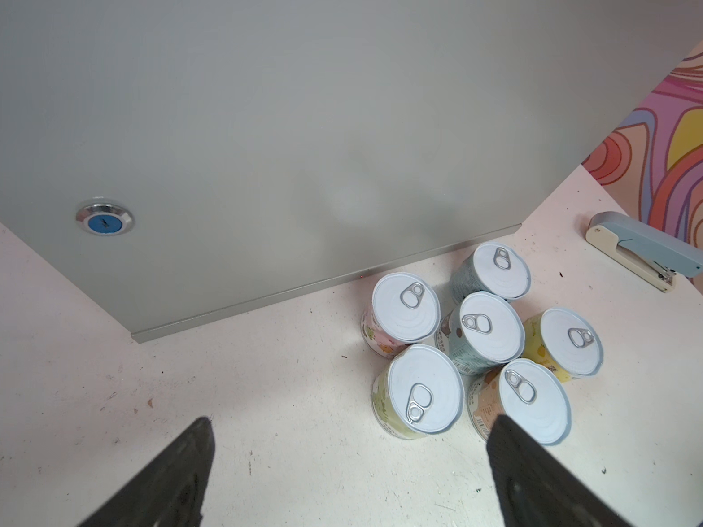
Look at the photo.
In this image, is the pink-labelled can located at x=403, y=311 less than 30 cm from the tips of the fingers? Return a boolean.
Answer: true
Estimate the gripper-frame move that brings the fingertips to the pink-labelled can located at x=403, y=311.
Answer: 5.8 cm to the right; 9.4 cm down; 19.8 cm forward
